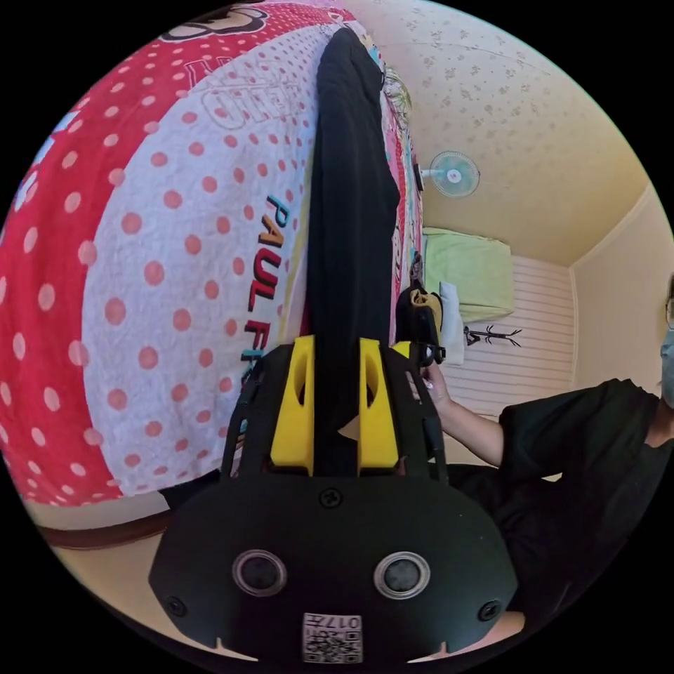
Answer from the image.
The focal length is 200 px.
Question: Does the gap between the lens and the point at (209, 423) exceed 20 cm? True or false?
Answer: false

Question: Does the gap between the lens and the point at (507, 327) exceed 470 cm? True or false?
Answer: false

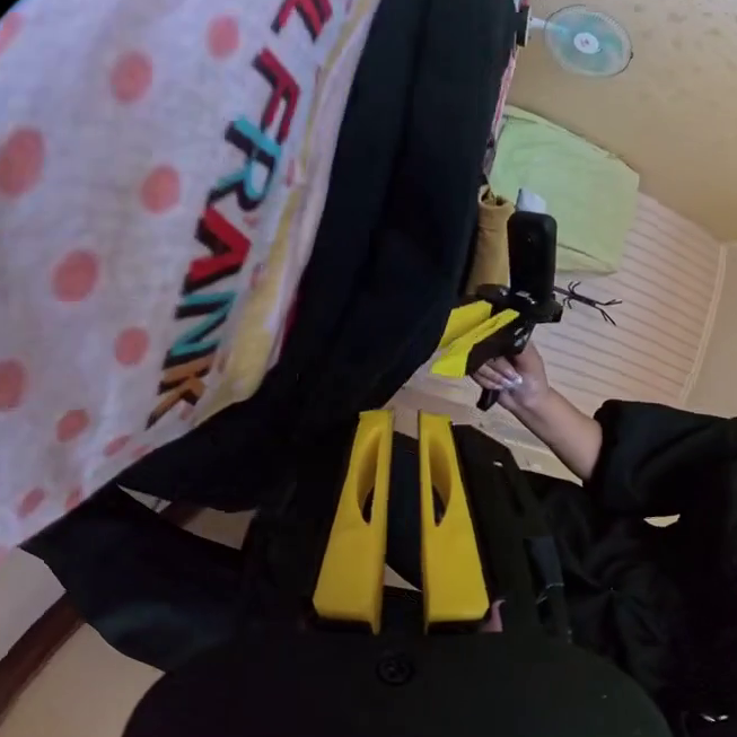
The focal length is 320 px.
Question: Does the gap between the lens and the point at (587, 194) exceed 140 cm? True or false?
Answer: true

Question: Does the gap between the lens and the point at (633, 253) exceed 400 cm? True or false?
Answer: false

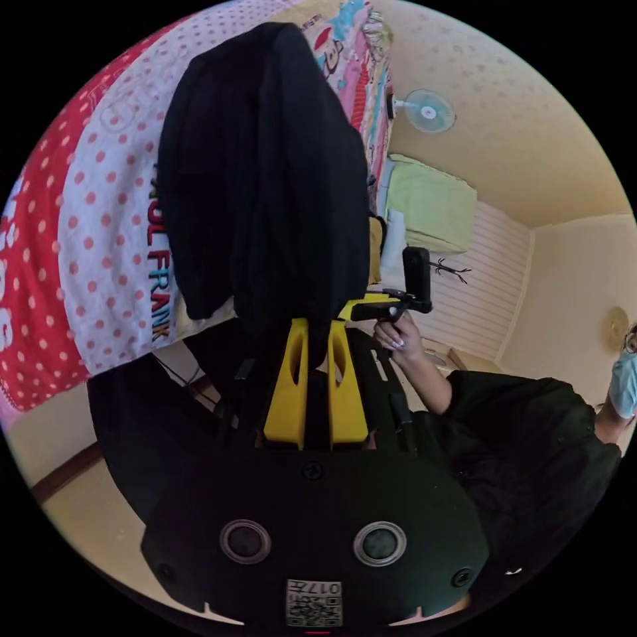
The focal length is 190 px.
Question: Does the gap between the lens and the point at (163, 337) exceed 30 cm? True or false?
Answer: false

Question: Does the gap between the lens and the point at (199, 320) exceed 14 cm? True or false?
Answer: true

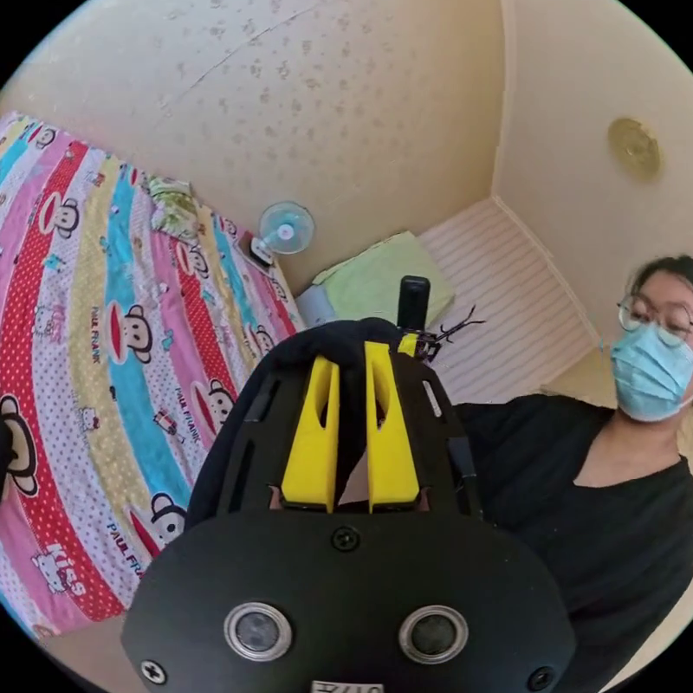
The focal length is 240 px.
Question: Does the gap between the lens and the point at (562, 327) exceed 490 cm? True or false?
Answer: false

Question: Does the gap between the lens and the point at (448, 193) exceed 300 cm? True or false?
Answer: false

